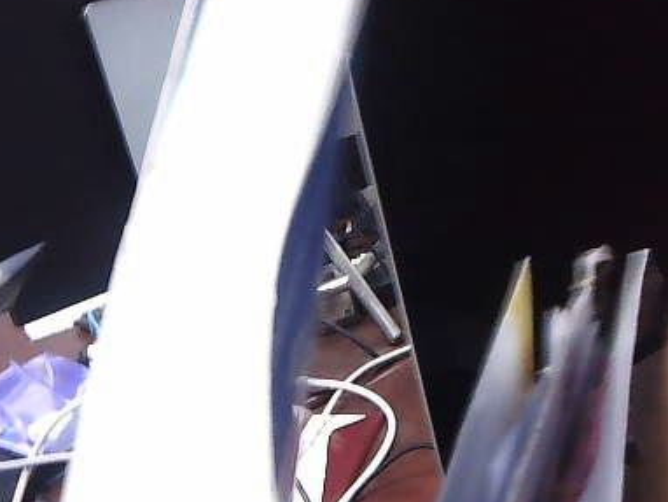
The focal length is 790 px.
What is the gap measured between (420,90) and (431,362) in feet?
0.503

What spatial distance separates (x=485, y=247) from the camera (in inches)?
18.41

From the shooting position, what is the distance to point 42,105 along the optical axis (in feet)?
2.780

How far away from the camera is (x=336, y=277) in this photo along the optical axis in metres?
1.000

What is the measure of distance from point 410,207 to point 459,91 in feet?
0.226

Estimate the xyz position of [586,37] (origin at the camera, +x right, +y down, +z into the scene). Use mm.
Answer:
(146, -124, 479)

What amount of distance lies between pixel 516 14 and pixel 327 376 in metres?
0.527

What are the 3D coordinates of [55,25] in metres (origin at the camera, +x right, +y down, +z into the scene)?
(-0.301, -0.244, 0.839)

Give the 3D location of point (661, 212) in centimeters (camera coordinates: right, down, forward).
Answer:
(20.5, -2.4, 52.3)

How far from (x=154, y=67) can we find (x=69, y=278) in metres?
0.264

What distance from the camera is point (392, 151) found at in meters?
0.426

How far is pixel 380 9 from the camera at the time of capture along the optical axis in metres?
0.412

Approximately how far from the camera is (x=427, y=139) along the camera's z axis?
0.436 m

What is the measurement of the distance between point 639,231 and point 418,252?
161 mm

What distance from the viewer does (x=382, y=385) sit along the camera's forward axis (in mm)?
859

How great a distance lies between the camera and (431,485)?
0.701 meters

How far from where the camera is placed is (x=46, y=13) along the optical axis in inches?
32.79

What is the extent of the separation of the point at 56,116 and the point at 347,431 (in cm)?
46.0
